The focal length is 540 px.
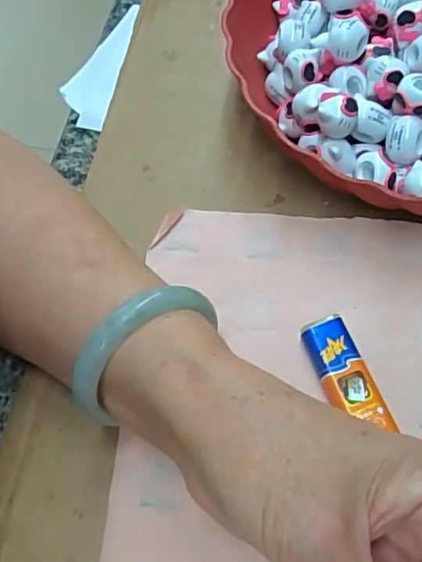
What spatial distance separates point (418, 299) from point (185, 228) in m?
0.13

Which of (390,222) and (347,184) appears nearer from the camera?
(347,184)

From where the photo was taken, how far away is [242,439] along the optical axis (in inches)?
6.69

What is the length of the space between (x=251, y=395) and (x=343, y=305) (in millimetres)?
119

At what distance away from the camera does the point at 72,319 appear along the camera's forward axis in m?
0.22

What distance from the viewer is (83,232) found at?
0.815 ft

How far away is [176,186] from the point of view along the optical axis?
32.6cm

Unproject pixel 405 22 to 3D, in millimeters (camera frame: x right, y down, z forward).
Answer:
(112, -148, 298)

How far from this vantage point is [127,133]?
348 millimetres

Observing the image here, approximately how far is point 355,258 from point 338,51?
0.12m

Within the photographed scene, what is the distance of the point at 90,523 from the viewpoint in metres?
0.25

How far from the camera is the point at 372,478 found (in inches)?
6.48

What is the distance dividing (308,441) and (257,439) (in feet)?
0.05

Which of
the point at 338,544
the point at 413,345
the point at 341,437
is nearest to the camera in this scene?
the point at 338,544

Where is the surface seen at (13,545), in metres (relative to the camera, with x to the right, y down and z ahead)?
(-0.083, 0.114, 0.249)

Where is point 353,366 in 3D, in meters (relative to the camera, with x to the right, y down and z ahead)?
(0.069, 0.041, 0.256)

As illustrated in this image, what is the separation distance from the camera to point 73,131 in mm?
358

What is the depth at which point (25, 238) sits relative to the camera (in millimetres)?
245

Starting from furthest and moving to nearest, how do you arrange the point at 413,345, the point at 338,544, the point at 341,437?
the point at 413,345, the point at 341,437, the point at 338,544

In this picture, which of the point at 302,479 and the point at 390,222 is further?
the point at 390,222

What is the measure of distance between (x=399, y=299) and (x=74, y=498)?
184 mm

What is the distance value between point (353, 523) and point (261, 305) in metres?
0.14

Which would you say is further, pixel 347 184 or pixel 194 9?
pixel 194 9
